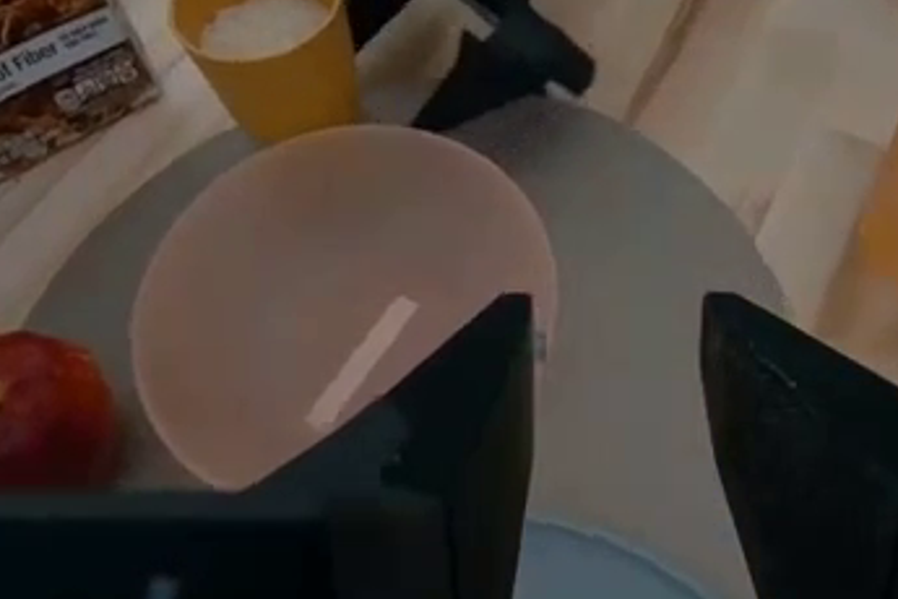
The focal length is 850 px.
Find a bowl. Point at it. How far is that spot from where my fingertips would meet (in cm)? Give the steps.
Where the fingertips would meet: at (629, 337), depth ≈ 11.0 cm
Bowl: at (352, 243), depth ≈ 41.1 cm
Forward = object depth - fingertip depth = 41.1 - 11.0 = 30.1 cm
Right of the fingertips ≈ -10.7 cm
Down from the fingertips ≈ 0.7 cm
Distance = √(forward² + right² + down²) = √(30.1² + (-10.7)² + 0.7²) = 32.0 cm
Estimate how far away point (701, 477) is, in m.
0.369
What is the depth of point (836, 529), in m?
0.068
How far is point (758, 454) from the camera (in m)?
0.085
